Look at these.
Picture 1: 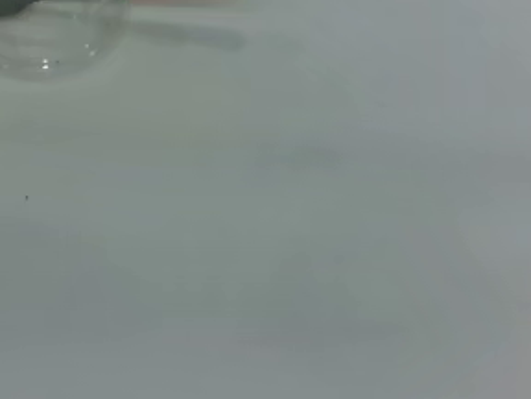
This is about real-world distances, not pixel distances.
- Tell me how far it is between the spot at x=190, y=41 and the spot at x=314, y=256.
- Just about 0.133 m.
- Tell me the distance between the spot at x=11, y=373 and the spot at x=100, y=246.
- They're about 0.072 m apart.
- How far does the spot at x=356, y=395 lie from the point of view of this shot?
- It's roughly 0.492 m from the lens.
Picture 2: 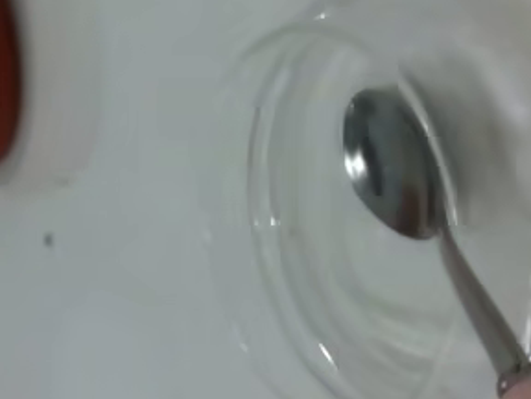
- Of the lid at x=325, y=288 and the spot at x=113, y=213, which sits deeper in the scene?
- The spot at x=113, y=213 is the farther one.
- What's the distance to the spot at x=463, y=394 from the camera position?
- The spot at x=463, y=394 sits about 0.219 m away.
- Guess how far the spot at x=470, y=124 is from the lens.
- 0.207 m or so.
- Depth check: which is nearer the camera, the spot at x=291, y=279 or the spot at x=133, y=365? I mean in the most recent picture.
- Should be the spot at x=291, y=279.
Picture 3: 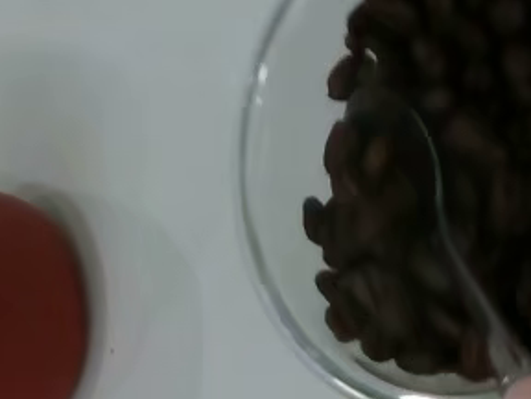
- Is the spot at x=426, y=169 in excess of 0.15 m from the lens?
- yes
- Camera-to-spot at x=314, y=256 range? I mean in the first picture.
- It's roughly 0.522 m from the lens.
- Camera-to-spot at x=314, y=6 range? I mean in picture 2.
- Roughly 0.235 m from the viewpoint.
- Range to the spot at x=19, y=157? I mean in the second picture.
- Roughly 0.366 m from the viewpoint.
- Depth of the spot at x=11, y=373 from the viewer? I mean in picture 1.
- Maybe 0.481 m.
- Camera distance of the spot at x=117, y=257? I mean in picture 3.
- It's about 0.360 m away.
